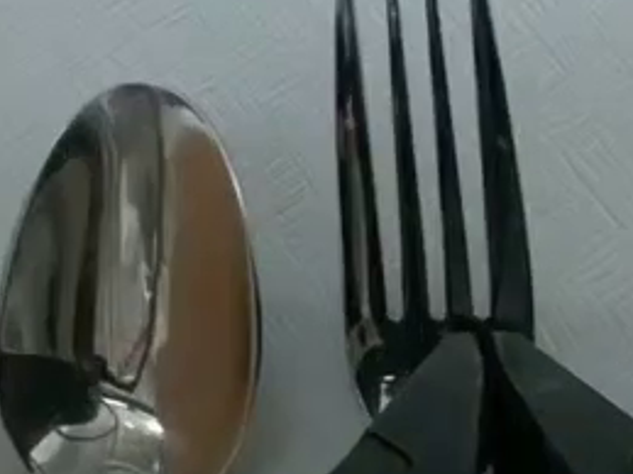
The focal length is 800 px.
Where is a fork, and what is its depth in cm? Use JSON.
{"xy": [392, 343], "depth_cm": 12.4}
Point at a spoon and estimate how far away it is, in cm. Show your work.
Location: (125, 348)
Endpoints: (1, 311), (257, 311)
Size in the image = 257 − 1 = 256 px
Actual size ≈ 3.8 cm
Depth = focal length × actual size ÷ size in the image = 800 × 3.8 ÷ 256 = 11.9 cm
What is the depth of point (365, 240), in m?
0.127
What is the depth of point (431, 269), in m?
0.128
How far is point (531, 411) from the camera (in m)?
0.080
